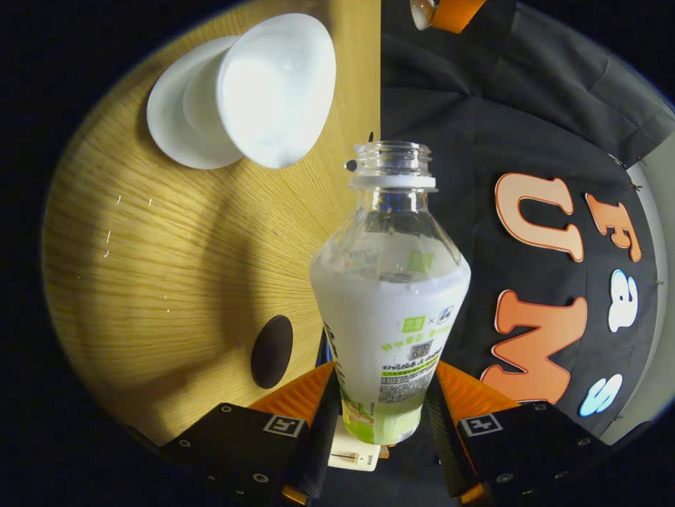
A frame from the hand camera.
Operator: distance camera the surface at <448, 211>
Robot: 52.1 centimeters.
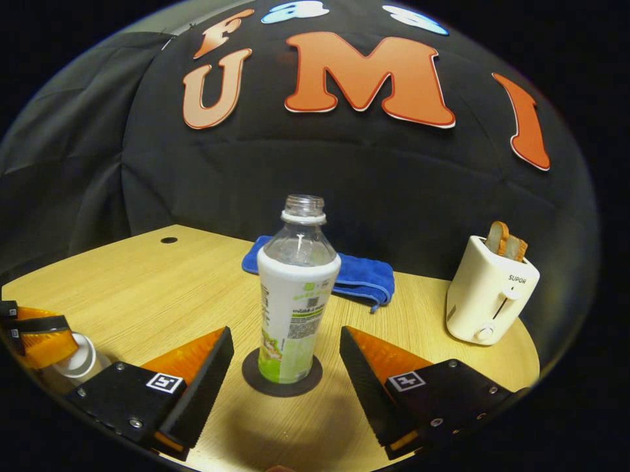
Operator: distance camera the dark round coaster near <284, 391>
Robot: 15.3 centimeters.
